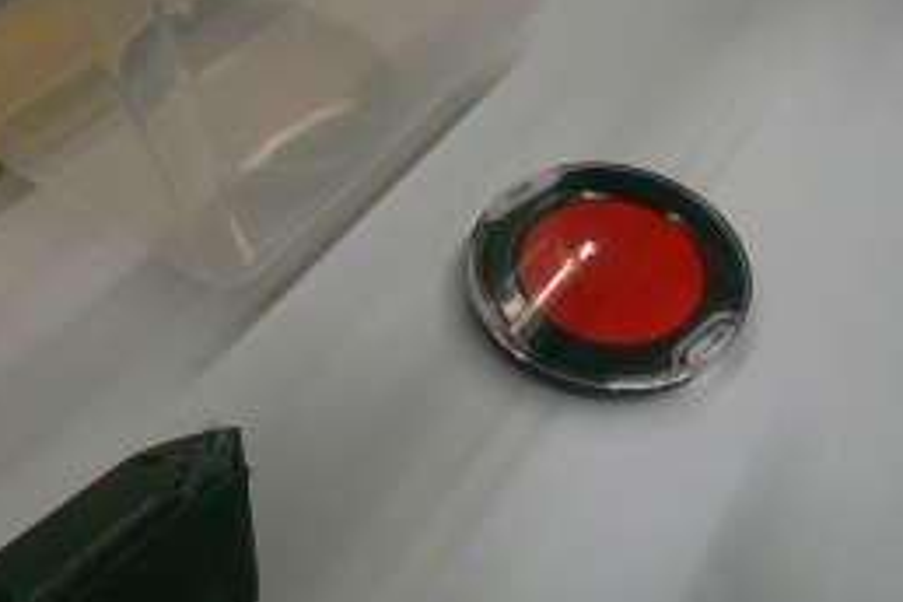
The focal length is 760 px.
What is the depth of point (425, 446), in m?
0.152
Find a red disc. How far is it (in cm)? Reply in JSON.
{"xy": [607, 260], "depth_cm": 17.0}
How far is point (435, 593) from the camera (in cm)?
13.7
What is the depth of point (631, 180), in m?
0.182
